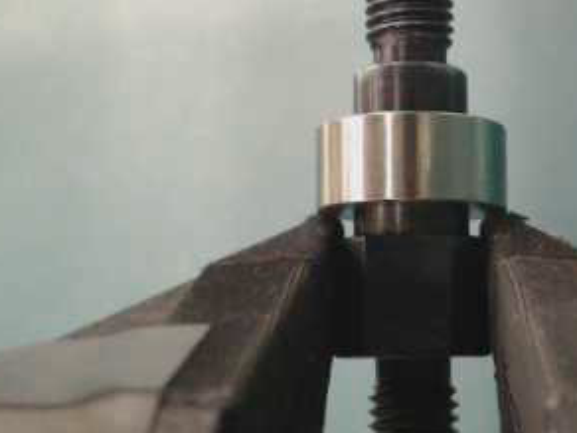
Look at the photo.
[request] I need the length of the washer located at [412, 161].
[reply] It comes to about 0.023m.
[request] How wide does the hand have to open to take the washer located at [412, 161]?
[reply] 0.011m or so.
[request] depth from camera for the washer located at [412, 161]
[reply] I'd estimate 0.155m.
